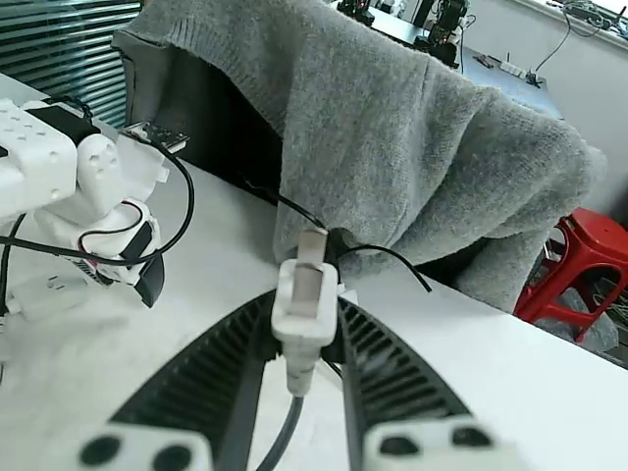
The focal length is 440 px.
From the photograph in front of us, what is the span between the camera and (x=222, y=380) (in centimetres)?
9.4

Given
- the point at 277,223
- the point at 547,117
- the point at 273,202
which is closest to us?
the point at 547,117

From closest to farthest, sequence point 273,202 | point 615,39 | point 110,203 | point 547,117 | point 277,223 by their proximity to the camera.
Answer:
1. point 110,203
2. point 547,117
3. point 277,223
4. point 273,202
5. point 615,39

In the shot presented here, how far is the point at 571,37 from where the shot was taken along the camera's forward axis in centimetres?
177.6

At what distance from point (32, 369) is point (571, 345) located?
0.56 m

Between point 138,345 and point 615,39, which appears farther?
point 615,39

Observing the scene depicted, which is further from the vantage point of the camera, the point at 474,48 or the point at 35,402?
the point at 474,48

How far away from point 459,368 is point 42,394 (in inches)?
14.77

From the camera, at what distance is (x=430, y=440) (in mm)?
77

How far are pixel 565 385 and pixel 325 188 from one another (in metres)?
0.34

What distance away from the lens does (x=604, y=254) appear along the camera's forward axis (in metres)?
1.34

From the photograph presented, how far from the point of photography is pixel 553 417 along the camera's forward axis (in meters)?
0.44

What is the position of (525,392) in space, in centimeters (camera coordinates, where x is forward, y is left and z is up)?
(45.9, -22.2, -16.7)

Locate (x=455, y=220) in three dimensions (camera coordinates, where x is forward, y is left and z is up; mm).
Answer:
(409, -135, 9)

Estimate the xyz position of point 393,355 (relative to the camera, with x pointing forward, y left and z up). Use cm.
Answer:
(10.3, -2.0, -2.9)

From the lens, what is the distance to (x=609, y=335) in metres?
1.54

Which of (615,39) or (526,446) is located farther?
(615,39)

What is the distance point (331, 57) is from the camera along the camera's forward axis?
39.1 cm

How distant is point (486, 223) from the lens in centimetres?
40.5

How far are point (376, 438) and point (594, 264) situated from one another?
156.5cm

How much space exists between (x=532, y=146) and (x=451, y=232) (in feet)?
0.33

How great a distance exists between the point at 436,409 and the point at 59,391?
0.34 metres

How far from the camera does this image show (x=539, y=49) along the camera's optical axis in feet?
6.08
